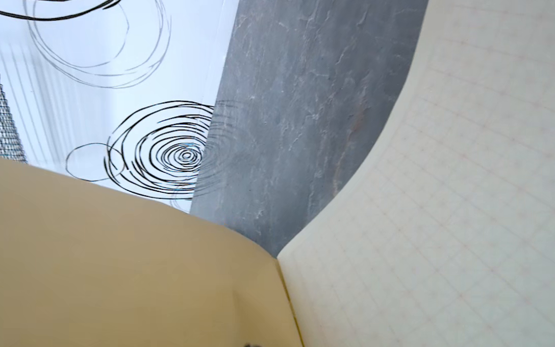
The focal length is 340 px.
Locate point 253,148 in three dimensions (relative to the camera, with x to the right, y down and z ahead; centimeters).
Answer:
(-3.3, -3.1, 44.5)

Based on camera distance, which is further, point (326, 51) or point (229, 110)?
point (229, 110)

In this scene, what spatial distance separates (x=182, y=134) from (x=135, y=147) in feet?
0.329

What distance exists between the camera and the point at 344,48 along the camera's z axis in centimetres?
27.4

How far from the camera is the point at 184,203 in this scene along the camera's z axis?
2.892 ft

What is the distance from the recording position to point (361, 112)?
0.859ft

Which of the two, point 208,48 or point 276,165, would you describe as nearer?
point 276,165

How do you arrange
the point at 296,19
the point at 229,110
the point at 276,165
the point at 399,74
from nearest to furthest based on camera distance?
1. the point at 399,74
2. the point at 296,19
3. the point at 276,165
4. the point at 229,110

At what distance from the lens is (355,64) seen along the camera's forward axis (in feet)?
0.864

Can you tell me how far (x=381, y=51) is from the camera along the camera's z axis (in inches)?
9.49

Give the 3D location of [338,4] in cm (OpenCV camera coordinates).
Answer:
(4.6, -12.4, 27.6)

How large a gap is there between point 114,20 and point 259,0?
0.731ft

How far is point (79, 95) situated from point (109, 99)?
48 millimetres

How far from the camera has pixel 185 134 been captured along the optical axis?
690 millimetres

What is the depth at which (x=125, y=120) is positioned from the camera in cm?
61.3

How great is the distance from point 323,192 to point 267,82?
150 millimetres

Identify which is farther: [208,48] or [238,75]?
[208,48]

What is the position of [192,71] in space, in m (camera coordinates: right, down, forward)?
(-0.148, -0.163, 0.571)

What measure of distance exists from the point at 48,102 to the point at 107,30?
6.62 inches

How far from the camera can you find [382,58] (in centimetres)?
24.0

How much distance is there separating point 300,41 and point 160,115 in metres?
0.389

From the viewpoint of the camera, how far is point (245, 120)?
46.4cm

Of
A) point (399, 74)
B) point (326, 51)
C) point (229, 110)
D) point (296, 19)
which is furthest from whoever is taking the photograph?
point (229, 110)
